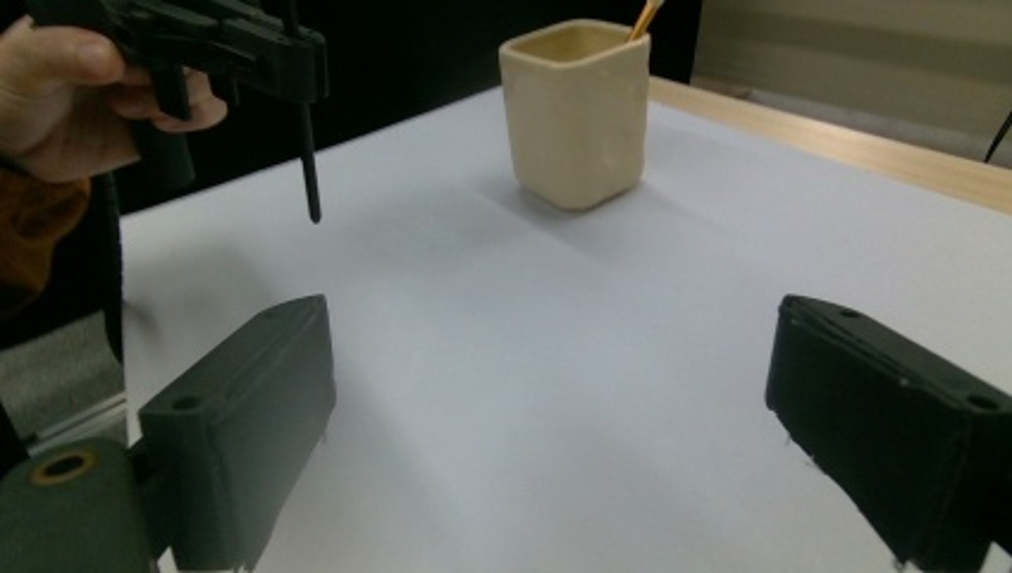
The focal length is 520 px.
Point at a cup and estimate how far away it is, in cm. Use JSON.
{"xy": [574, 70], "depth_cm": 31.3}
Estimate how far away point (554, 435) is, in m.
0.243
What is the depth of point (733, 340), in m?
0.272
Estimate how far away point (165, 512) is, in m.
0.061
